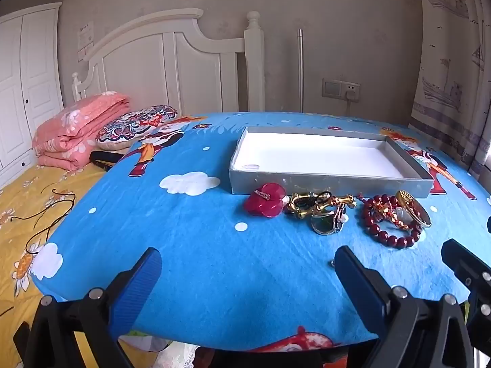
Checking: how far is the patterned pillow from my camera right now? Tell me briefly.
The depth at the patterned pillow is 25.6 in.

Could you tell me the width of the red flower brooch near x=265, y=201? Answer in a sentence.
The real-world width of the red flower brooch near x=265, y=201 is close to 1.5 in.

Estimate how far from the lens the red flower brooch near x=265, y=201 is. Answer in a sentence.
From where the picture was taken, the red flower brooch near x=265, y=201 is about 8.4 in away.

